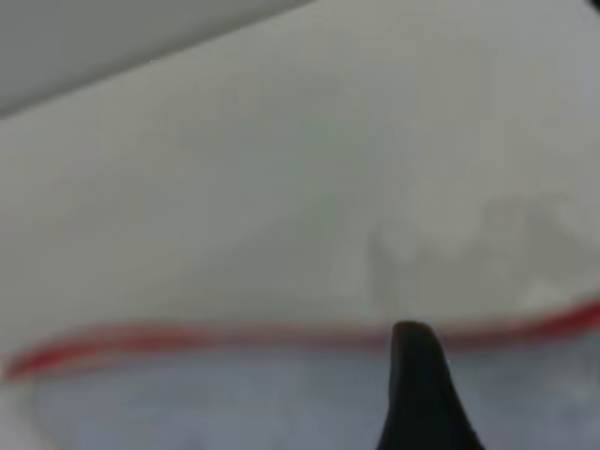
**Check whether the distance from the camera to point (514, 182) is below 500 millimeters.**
yes

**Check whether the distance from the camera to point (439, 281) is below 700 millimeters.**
yes

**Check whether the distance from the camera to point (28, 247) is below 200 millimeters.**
no

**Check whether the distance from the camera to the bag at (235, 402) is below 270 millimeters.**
no

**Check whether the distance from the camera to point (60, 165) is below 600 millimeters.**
yes

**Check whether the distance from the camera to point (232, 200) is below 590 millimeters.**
yes

